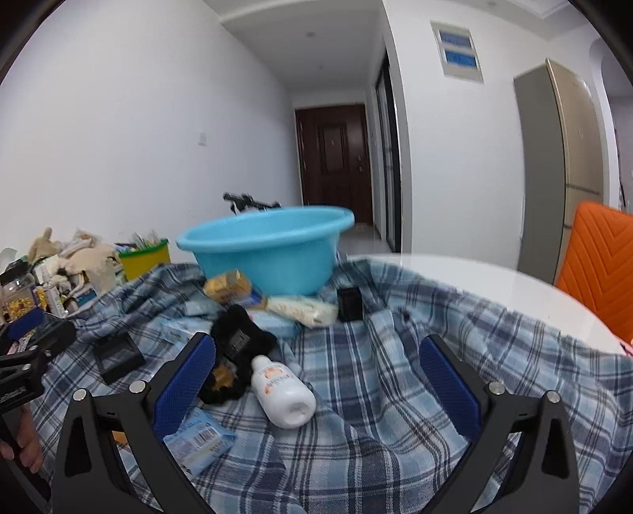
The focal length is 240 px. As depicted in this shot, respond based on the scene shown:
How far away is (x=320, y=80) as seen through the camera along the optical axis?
2820 mm

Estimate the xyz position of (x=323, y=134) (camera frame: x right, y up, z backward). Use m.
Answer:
(0.134, 2.184, -3.668)

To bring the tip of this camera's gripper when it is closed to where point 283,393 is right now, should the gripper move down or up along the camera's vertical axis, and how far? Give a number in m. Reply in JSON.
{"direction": "down", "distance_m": 0.055}

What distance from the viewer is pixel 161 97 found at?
0.806 m

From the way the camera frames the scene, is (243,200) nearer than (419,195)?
Yes

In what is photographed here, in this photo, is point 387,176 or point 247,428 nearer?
point 247,428

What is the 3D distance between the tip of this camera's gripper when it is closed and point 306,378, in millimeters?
103

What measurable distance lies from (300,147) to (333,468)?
4257mm

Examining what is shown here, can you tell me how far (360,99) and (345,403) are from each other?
14.101 feet

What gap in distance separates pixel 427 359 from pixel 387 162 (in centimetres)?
288.7

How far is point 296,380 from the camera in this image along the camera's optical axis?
0.175 meters

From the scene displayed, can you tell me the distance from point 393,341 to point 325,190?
4.046 m

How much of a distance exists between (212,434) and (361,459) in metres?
0.109

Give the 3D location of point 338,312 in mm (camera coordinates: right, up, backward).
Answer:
(29, -61, -306)

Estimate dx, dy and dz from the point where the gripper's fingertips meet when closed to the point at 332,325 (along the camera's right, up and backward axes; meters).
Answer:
(0.020, -0.038, -0.166)

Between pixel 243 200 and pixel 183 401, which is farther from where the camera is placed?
pixel 243 200

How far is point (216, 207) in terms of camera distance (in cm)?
146.3

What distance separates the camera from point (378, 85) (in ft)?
7.832

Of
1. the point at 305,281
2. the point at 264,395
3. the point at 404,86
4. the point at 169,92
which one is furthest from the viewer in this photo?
the point at 404,86

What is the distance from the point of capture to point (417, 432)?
0.137 m

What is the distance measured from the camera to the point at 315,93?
3.361 meters

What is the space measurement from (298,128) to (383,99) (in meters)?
1.804

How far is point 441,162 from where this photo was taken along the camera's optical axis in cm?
129.8

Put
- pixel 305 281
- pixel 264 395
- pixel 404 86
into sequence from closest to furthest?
1. pixel 264 395
2. pixel 305 281
3. pixel 404 86

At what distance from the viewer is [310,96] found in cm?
338.8

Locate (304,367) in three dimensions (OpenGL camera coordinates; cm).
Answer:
(-1.1, -10.8, -24.0)

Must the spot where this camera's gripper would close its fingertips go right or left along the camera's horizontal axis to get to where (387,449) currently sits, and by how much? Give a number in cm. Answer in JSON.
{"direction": "right", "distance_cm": 4.8}
